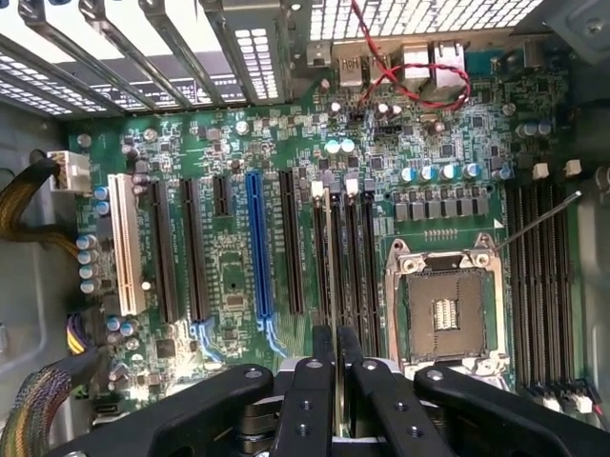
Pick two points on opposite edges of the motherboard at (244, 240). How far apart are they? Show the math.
True size ≈ 27.4 cm
Edge pixels: (81, 254), (509, 220)
Apparent size = sqrt((509 - 81)^2 + (254 - 220)^2) = 429 px
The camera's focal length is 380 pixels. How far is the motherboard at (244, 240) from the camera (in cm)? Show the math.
Depth = focal length * true size / apparent size = 380 * 27.4 / 429 = 24.3 cm
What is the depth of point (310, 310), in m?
0.243
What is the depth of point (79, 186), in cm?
22.5
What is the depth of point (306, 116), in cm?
23.9
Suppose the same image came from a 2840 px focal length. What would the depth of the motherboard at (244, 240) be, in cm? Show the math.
Depth = focal length * true size / apparent size = 2840 * 27.4 / 429 = 181.4 cm
